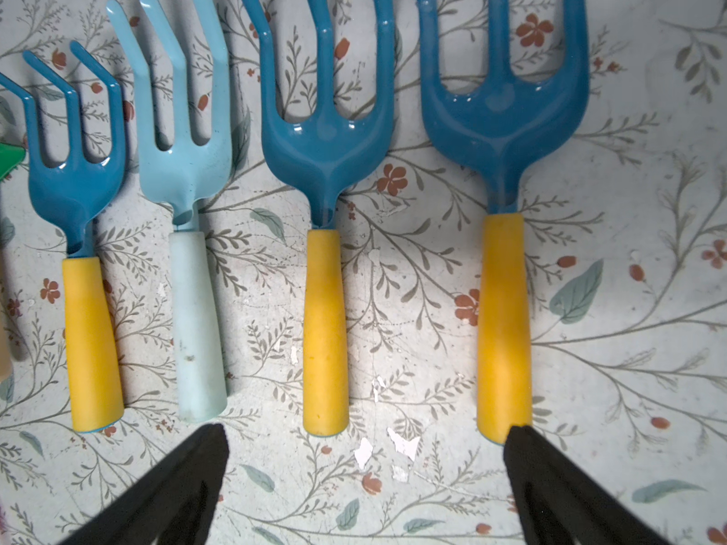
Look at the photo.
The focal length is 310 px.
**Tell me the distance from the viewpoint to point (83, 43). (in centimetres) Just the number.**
19.6

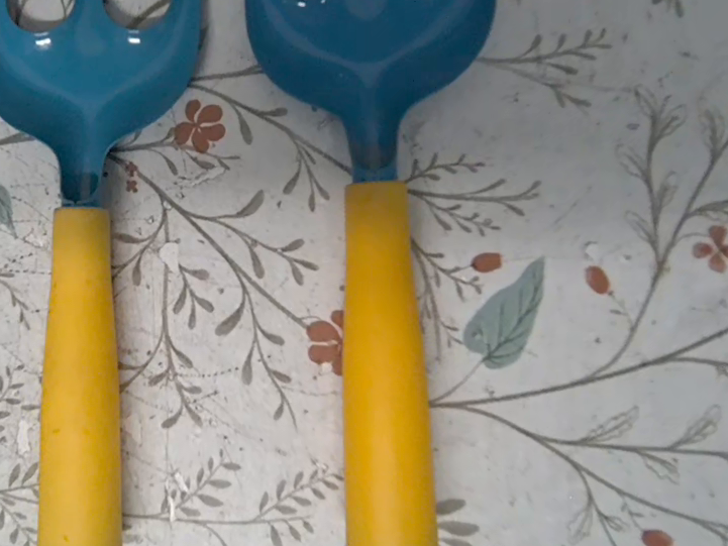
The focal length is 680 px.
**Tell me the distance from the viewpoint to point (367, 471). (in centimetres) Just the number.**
20.1

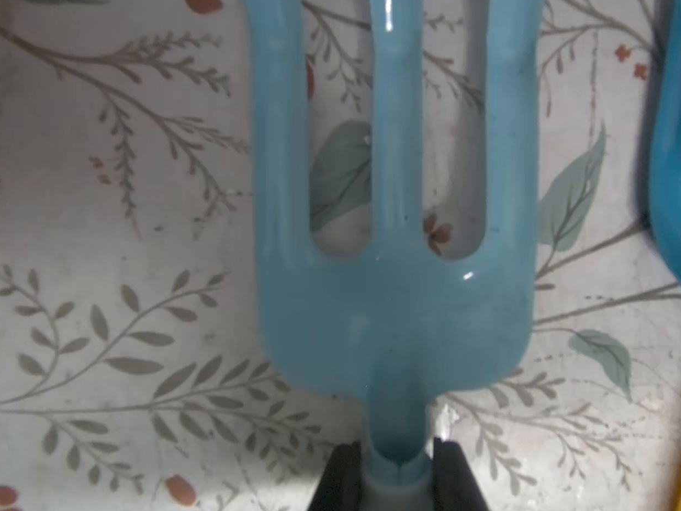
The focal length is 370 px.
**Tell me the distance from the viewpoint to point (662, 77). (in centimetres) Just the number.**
8.6

